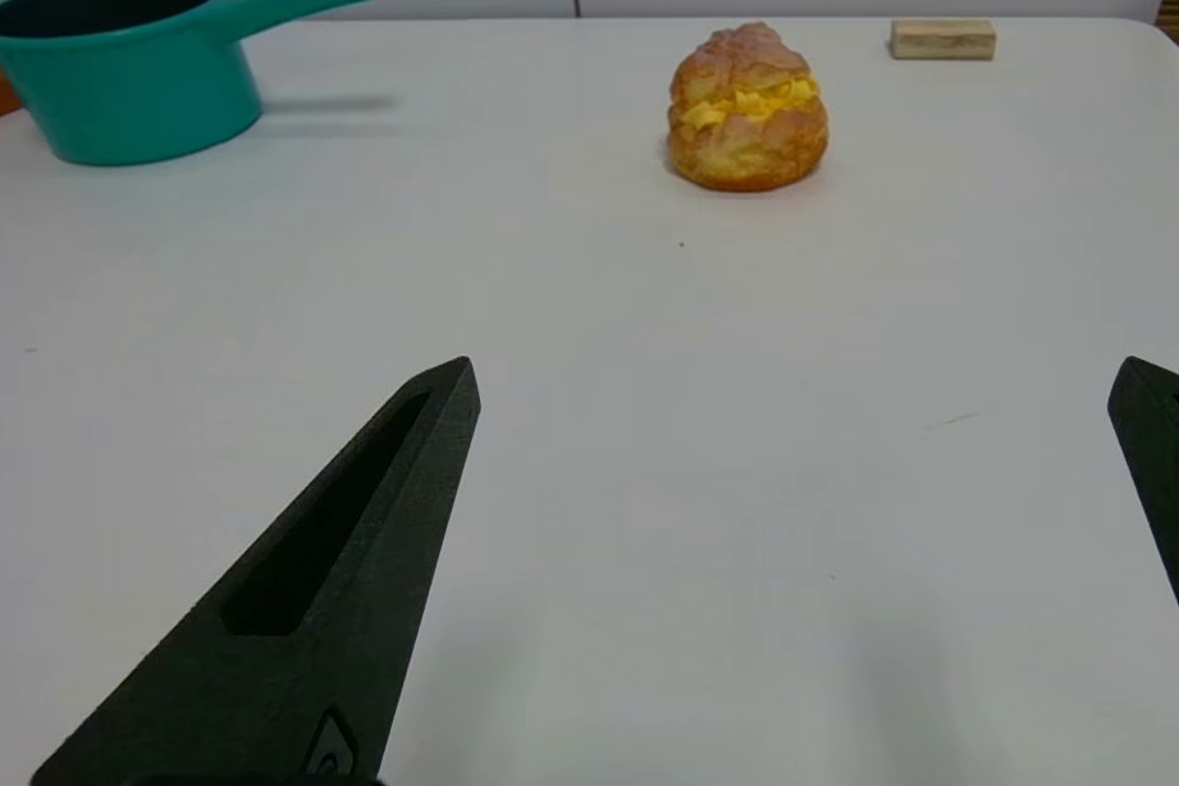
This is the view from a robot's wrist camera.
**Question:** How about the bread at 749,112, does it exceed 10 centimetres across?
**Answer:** no

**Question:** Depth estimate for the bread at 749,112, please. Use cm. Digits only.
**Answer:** 35.8

